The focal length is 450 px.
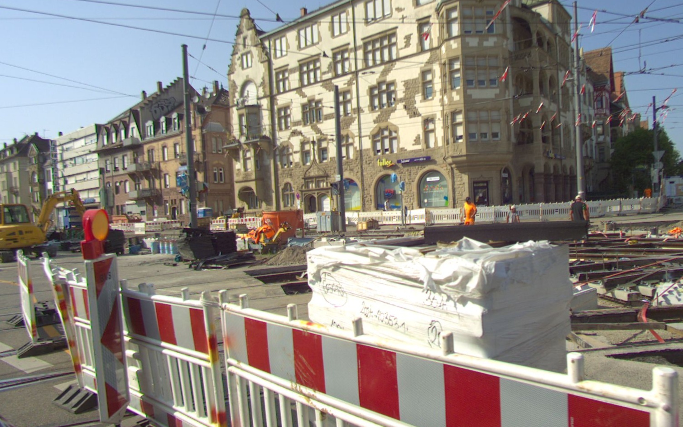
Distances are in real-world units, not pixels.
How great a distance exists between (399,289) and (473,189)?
74.8 ft

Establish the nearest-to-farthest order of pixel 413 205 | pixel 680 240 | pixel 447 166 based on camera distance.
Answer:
pixel 680 240
pixel 447 166
pixel 413 205

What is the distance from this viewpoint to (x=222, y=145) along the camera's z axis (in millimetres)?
55584

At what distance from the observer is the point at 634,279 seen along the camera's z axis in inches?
323

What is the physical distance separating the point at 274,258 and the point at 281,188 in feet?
98.6

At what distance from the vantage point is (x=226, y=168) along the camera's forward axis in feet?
183

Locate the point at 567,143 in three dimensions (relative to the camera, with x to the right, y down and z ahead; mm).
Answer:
(20863, -6286, 40508)

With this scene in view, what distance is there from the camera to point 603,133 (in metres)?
59.7

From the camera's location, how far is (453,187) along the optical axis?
107 ft

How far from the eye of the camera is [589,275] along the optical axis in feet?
28.6

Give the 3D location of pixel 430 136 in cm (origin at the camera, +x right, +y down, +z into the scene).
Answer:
(676, -567, 3384)

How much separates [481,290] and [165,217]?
2266 inches

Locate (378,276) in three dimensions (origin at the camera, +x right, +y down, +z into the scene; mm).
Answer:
(1011, 1632, 12099)

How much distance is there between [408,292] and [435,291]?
25.7 inches

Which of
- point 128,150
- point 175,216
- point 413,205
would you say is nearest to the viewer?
point 413,205

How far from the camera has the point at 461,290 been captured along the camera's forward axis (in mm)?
9952

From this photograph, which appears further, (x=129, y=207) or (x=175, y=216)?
(x=129, y=207)

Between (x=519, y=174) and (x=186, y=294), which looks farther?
(x=519, y=174)

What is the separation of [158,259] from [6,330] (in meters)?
12.0

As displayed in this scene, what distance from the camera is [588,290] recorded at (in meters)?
7.68

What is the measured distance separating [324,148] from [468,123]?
48.2ft

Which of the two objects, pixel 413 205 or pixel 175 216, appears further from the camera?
pixel 175 216

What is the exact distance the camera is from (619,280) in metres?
8.00
